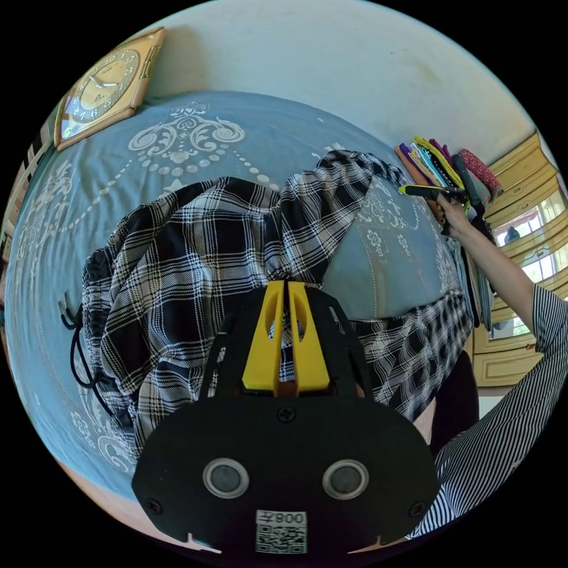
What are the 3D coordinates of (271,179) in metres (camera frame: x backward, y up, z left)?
(-0.225, 0.170, 0.024)

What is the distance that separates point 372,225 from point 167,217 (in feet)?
1.088

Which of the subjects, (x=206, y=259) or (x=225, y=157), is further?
(x=225, y=157)

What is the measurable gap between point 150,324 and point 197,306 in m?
0.051

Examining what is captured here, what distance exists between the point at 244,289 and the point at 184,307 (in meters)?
0.063

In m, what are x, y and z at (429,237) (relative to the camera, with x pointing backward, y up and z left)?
(-0.398, 0.165, -0.457)

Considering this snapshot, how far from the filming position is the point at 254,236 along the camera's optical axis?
0.187 m

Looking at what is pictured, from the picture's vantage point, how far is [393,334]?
0.776 ft

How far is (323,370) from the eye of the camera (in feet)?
0.216

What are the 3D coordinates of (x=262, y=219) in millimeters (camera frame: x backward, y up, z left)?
(-194, 86, 30)

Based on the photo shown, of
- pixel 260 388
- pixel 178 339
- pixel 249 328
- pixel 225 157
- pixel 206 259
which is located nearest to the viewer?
pixel 260 388

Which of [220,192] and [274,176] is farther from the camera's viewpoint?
[274,176]

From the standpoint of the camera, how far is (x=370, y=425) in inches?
1.64

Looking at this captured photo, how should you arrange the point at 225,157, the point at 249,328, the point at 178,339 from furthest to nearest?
1. the point at 225,157
2. the point at 178,339
3. the point at 249,328

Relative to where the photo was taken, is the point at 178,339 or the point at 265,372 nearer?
the point at 265,372

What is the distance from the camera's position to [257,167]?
0.728ft

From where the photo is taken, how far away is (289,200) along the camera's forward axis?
203 mm

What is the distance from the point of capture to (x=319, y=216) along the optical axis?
8.57 inches

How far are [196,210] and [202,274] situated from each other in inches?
2.86

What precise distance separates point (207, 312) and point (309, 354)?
11.8cm

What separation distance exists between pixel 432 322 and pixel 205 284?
1.475 feet

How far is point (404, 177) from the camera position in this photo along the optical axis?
0.405 metres

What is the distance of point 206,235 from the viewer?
0.531 feet
